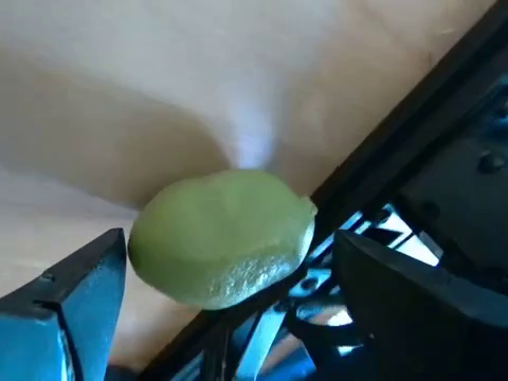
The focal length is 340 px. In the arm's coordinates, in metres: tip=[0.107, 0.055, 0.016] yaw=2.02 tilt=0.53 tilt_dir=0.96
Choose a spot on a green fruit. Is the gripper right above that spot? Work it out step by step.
Green fruit: at (222, 237)
Spot straight below the gripper: (237, 249)
Offset right in the picture ≈ -0.005 m
Offset up in the picture ≈ 0.004 m
Picture right, in the arm's axes = (cos(yaw), sin(yaw)) = (cos(2.02), sin(2.02)) = (-0.434, 0.901)
Picture up, in the arm's axes = (-sin(yaw), cos(yaw)) = (-0.901, -0.434)
Move = offset right × picture right + offset up × picture up = -0.005 × (-0.434, 0.901) + 0.004 × (-0.901, -0.434) = (-0.001, -0.006) m
New position = tip + move = (0.107, 0.055) + (-0.001, -0.006) = (0.106, 0.049) m
Distance to move = √((-0.001)² + (-0.006)²) = 0.006 m
Lined up (within 0.02 m)? 0.006 < 0.02, so yes
